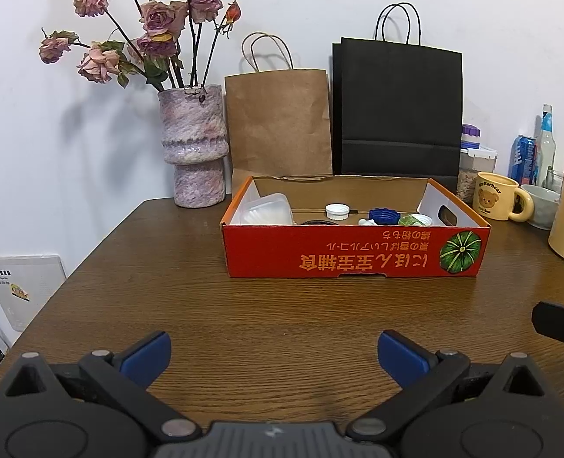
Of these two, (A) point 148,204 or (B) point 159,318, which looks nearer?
(B) point 159,318

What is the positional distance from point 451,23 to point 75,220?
1075 millimetres

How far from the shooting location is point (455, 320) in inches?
11.55

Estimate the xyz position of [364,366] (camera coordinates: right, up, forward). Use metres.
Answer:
(0.070, -0.114, 0.249)

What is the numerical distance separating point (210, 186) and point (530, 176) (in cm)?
78.7

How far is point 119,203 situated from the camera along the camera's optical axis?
74.2 centimetres

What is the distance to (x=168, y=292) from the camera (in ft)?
1.190

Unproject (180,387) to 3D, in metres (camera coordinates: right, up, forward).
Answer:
(-0.082, -0.128, 0.231)

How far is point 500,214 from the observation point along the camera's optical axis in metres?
0.542

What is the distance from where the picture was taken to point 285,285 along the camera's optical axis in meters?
0.370

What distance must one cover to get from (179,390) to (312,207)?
1.356 ft

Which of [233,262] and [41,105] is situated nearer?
[233,262]

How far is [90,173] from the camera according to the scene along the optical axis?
709mm

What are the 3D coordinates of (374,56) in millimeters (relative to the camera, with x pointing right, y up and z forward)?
(172, 322, 526)

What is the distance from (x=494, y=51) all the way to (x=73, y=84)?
40.68 inches

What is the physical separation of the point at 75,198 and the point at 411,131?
0.817 metres

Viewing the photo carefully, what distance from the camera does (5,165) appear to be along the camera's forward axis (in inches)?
26.75

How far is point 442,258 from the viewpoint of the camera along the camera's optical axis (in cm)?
35.9

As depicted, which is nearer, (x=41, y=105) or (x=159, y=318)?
(x=159, y=318)

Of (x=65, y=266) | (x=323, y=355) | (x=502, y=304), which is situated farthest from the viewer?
(x=65, y=266)

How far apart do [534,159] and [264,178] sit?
691mm

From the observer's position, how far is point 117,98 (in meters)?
0.643

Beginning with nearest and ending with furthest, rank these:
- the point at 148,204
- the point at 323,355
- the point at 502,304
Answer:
1. the point at 323,355
2. the point at 502,304
3. the point at 148,204
